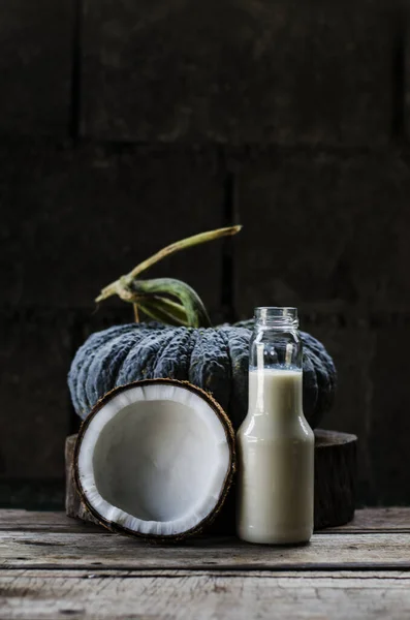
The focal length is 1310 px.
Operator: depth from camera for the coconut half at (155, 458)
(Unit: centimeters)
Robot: Approx. 97.3 cm
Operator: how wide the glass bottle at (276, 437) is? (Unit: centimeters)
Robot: Approx. 5.4 cm
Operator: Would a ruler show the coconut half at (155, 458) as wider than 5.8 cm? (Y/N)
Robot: Y
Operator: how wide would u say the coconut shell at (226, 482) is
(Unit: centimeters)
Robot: Approx. 11.8 cm
